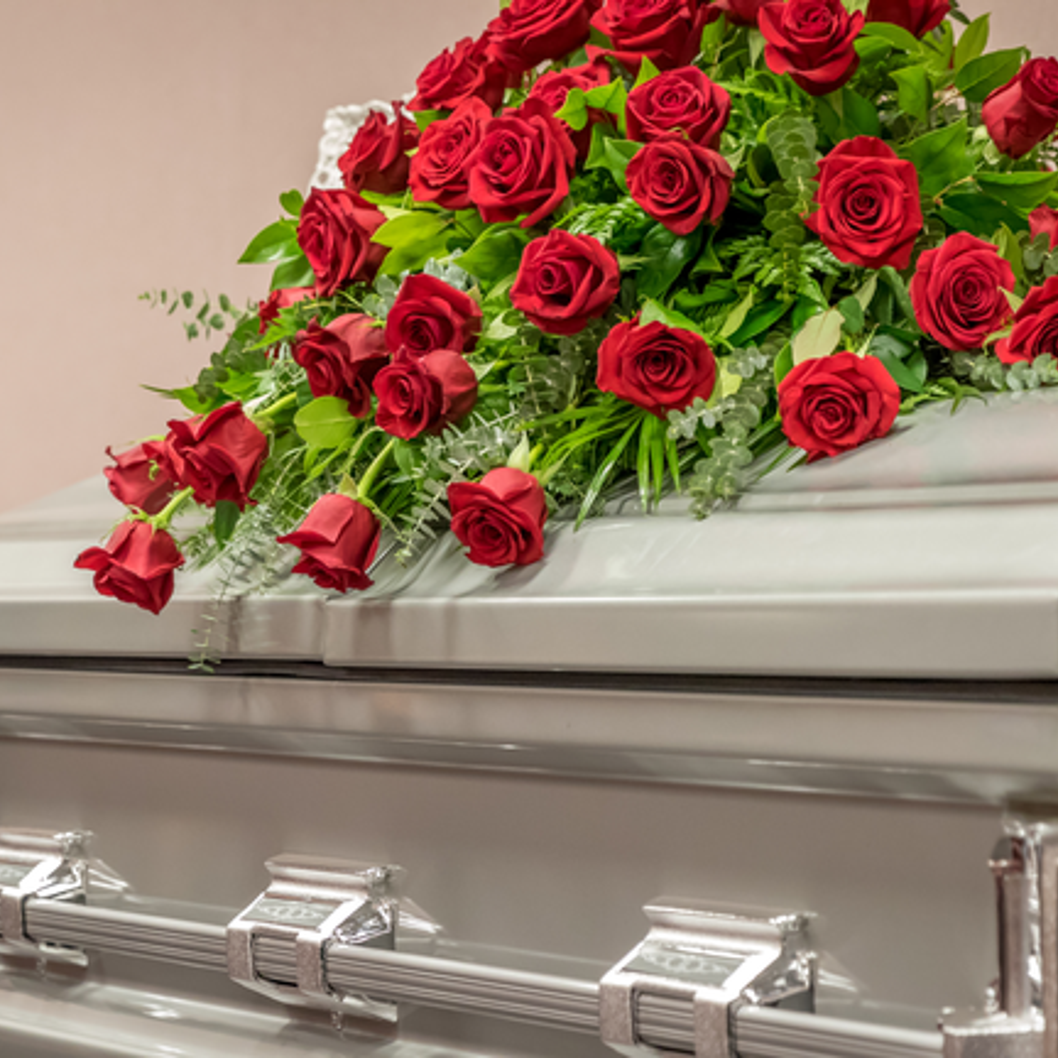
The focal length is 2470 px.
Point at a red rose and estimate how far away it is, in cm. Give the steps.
Position in the image: (868, 204)
Edge pixels: (855, 138), (880, 265)
Size in pixels = √((880 - 855)² + (265 - 138)²) = 129 px
Actual size ≈ 8.1 cm
Depth = focal length × actual size / size in pixels = 2470 × 8.1 / 129 = 155.1 cm
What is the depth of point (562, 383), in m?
1.655
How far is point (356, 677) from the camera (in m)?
1.695
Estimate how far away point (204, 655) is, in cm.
177.1
